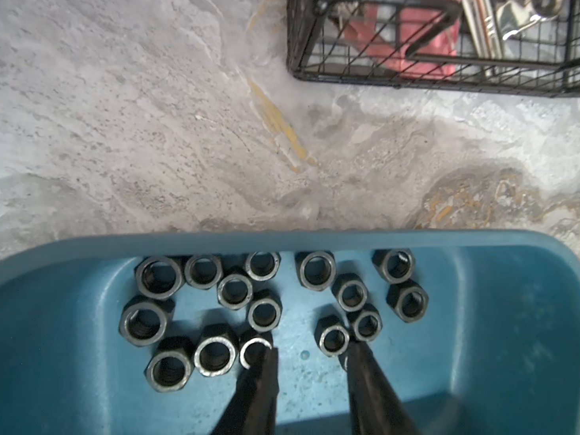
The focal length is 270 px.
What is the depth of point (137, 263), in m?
0.130
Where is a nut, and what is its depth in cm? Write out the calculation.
Position in the image: (407, 297)
Endpoints: (394, 285), (423, 316)
Apparent size = sqrt((423 - 394)^2 + (316 - 285)^2) = 42 px
True size ≈ 2.4 cm
Depth = focal length * true size / apparent size = 270 * 2.4 / 42 = 15.4 cm
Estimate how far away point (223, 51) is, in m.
0.133
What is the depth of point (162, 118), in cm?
13.0
